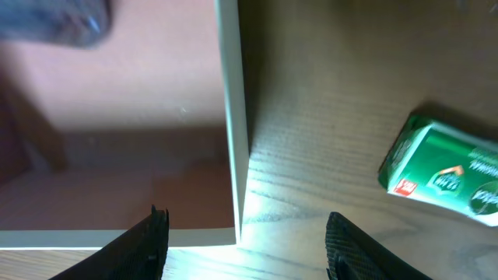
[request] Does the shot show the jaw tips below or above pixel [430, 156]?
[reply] below
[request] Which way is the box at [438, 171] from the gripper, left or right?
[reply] right
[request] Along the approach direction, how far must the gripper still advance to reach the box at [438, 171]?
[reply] approximately 7.1 centimetres
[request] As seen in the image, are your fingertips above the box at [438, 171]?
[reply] no
